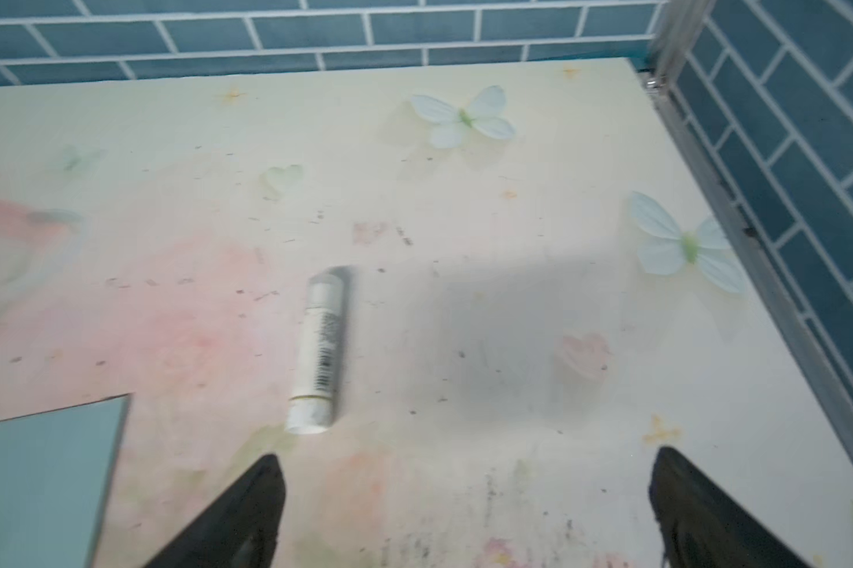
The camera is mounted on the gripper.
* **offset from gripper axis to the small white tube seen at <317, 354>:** 3.6 in left, 3.4 in down
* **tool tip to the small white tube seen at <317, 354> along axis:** 5.5 in
